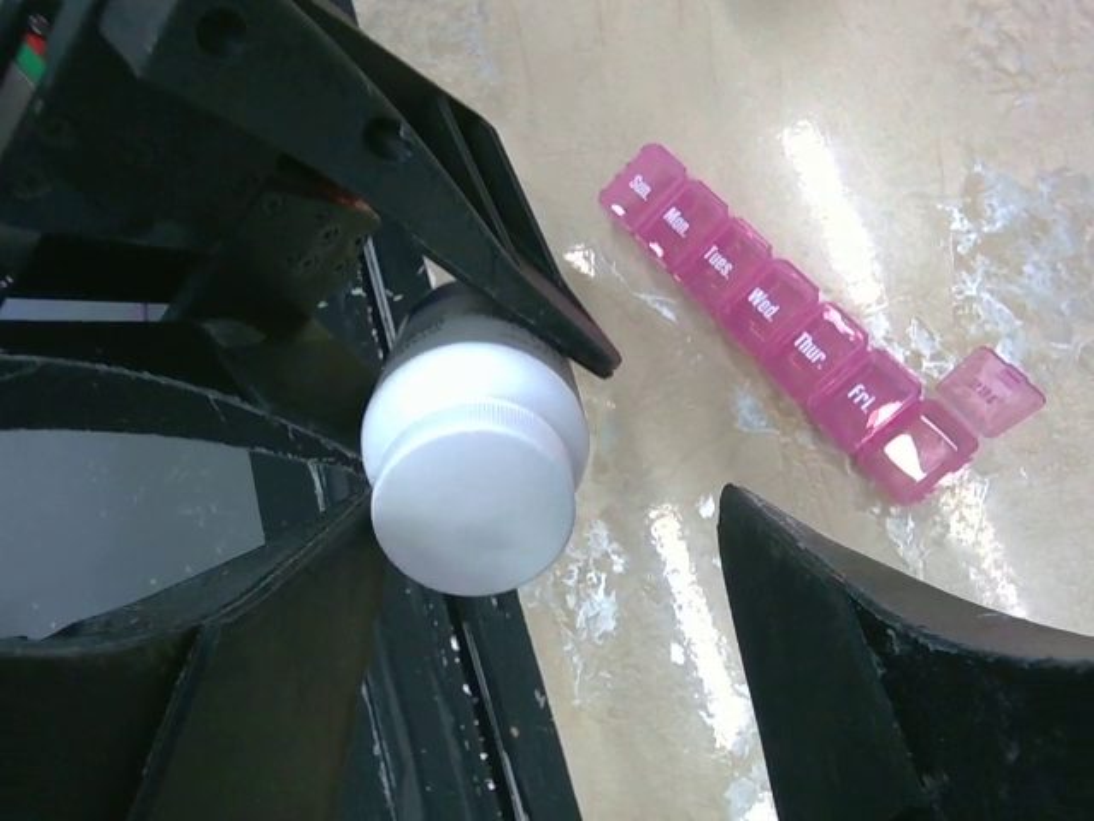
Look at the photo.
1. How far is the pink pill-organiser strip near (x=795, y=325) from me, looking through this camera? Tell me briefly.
Depth: 28.7 centimeters.
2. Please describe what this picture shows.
The picture shows a white-capped bottle beside black gripper parts, with a pink weekly pill organiser lying open at one end on a worn, glossy beige surface.
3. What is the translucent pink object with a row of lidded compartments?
A weekly pill organiser
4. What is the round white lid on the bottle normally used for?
Closing the bottle
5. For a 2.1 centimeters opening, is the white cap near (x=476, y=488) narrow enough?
nope
